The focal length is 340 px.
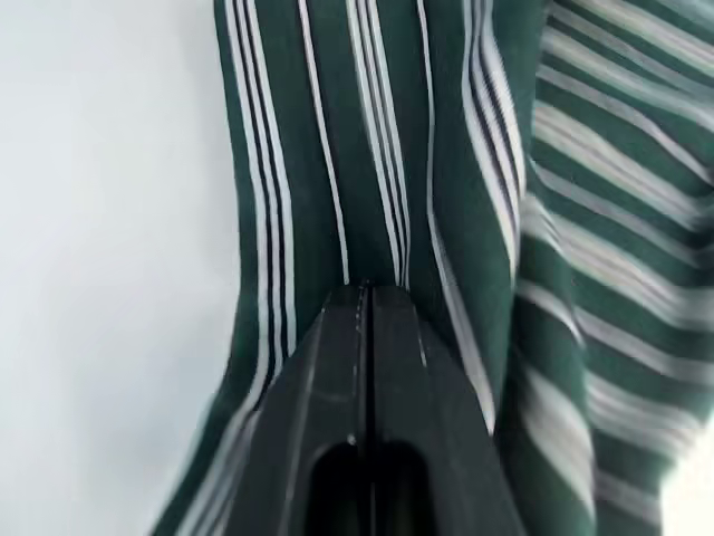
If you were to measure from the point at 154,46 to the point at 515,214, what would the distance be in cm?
11.9

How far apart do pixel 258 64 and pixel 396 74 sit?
42mm

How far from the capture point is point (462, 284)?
7.7 cm

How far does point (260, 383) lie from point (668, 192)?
4.94 inches

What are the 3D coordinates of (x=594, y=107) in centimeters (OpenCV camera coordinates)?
(6.9, -5.2, 10.1)

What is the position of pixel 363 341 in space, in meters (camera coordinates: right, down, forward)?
(0.000, 0.012, 0.067)

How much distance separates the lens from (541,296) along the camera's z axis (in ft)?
0.266

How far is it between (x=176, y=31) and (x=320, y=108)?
0.052 meters

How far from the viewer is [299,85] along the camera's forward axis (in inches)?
3.97

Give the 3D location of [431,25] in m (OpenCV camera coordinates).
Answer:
(0.020, -0.073, 0.097)

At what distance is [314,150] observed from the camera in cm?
9.8

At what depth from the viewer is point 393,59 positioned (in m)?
0.100

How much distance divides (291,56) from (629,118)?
0.339ft

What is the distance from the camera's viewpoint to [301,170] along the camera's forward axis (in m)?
0.098

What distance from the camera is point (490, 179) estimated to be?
0.258 ft

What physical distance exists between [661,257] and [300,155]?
4.08 inches

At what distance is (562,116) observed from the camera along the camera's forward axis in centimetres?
9.9

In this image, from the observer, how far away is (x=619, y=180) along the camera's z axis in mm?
97
